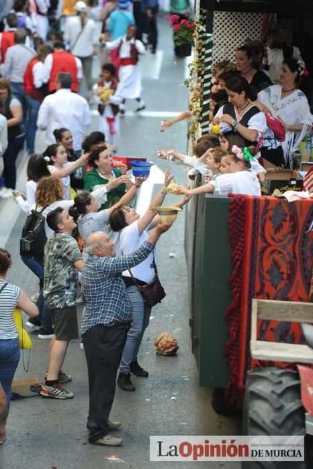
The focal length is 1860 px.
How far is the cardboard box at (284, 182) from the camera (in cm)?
1701.6
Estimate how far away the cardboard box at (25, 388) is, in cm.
1665.6
